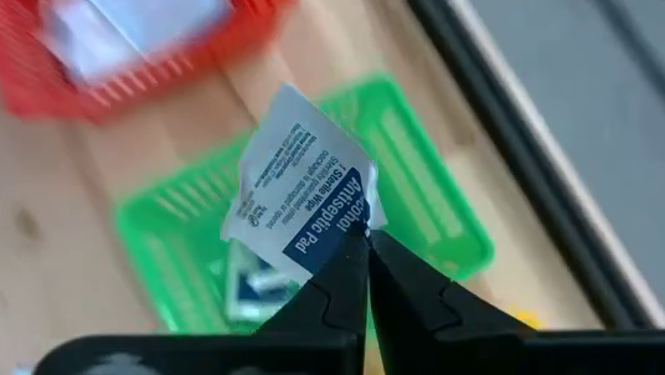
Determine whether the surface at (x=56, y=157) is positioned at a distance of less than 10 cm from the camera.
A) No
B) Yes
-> A
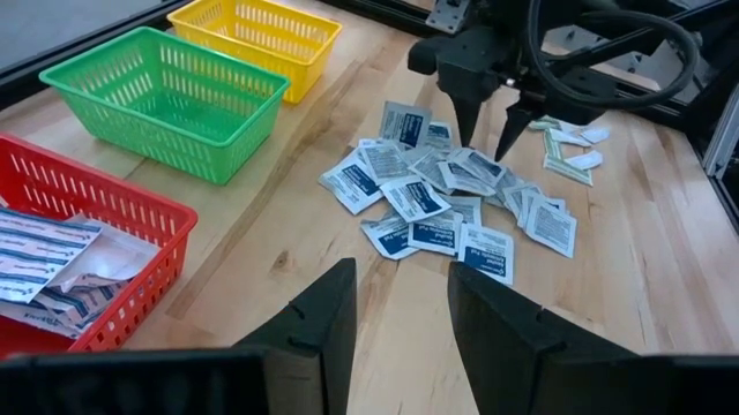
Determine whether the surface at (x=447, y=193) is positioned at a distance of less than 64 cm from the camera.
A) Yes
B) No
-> A
